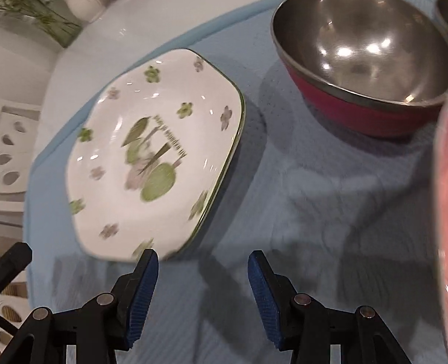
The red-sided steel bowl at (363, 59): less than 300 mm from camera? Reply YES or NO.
YES.

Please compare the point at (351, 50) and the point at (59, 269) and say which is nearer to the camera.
The point at (351, 50).

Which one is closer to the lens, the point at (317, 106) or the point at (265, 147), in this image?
The point at (317, 106).

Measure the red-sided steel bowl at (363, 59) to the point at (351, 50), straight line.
~18 mm.

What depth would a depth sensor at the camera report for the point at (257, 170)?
~156 mm.

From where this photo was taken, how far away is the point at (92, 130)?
~211 mm.

